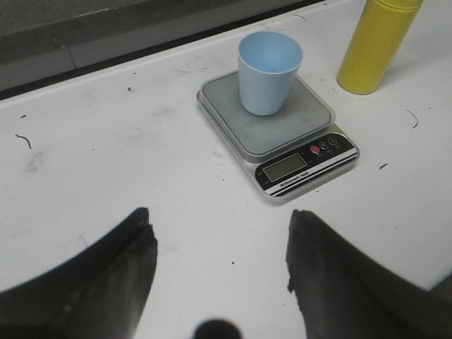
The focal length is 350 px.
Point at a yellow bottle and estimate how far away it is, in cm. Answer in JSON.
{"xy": [386, 19], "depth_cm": 43.6}
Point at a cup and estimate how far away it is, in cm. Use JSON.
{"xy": [270, 56], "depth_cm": 43.5}
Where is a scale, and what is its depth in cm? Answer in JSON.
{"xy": [292, 150], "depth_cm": 43.8}
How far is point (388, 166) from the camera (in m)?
0.46
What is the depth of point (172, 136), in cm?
47.0
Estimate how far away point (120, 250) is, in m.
0.09
